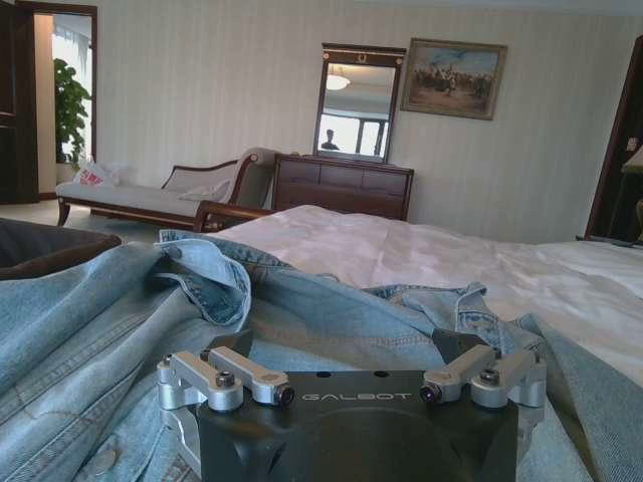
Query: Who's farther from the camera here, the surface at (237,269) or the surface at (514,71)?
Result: surface at (514,71)
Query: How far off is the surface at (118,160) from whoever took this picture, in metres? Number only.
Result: 4.08
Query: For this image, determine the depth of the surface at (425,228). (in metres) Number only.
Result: 1.70
